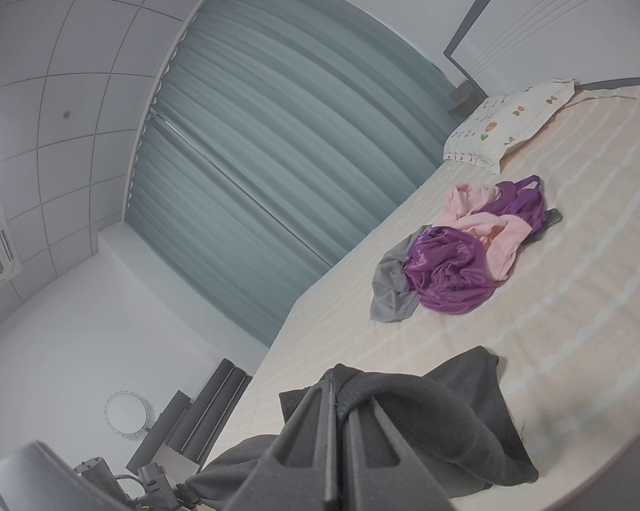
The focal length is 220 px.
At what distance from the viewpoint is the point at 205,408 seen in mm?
1871

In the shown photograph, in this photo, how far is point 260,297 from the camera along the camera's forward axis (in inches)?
94.45

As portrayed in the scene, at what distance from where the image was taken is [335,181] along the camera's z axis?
5.359 ft

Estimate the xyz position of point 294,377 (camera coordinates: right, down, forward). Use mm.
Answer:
(-95, 432, 703)

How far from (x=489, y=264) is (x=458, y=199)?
194 millimetres

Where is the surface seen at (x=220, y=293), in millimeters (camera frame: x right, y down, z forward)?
(-1235, 452, 2559)

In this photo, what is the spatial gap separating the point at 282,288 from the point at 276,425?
173.2cm

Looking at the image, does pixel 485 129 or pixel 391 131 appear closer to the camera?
pixel 485 129

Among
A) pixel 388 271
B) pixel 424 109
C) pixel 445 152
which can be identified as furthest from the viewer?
pixel 424 109

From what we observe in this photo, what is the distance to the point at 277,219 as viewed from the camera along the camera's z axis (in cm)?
190.7

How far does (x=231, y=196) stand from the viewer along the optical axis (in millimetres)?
1921

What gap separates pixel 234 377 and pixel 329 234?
2039mm

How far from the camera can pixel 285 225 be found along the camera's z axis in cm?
191.0

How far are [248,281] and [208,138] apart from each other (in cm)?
148.8

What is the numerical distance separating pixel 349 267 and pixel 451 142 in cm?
86.4

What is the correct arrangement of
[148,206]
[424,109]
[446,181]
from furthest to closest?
[148,206]
[424,109]
[446,181]

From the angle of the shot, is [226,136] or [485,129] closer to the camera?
[485,129]

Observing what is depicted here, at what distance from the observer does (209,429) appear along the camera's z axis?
1721mm

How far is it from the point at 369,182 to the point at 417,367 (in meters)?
1.465

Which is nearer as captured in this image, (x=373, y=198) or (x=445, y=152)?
(x=445, y=152)

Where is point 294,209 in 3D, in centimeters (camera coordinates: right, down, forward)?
(-21.7, -38.8, 182.7)

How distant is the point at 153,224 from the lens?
2.386 meters

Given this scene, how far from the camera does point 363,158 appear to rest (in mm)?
1510
